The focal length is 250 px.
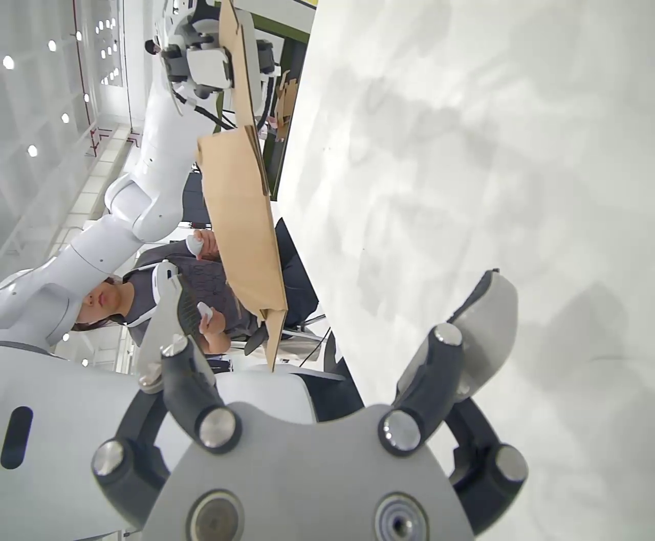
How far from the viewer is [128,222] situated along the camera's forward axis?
433 mm

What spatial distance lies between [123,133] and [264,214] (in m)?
7.778

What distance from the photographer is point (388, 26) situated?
0.289 meters

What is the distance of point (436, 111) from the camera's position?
24.0 centimetres

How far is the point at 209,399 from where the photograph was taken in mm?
64

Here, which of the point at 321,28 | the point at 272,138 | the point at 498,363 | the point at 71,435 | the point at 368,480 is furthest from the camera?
the point at 272,138

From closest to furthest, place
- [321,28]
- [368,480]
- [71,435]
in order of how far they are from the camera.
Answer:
[368,480]
[71,435]
[321,28]

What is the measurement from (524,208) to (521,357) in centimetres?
11.7

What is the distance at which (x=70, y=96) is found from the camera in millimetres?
4671

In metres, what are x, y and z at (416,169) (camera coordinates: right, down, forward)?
(0.108, -0.096, 0.269)

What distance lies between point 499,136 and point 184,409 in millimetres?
261

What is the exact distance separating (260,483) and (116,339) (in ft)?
16.642

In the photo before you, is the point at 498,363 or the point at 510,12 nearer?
the point at 498,363

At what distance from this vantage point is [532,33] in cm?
15.7

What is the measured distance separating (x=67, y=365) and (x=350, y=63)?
62.8 centimetres

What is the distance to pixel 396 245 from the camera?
11.94 inches

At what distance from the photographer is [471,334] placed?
0.239 feet

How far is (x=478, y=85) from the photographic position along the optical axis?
0.199m

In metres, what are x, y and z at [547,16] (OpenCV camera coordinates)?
(0.162, -0.169, 0.146)

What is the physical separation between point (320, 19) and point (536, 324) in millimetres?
594

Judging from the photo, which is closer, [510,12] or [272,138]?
[510,12]

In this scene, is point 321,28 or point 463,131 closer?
point 463,131

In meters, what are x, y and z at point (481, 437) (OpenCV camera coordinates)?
(0.052, 0.058, 0.072)
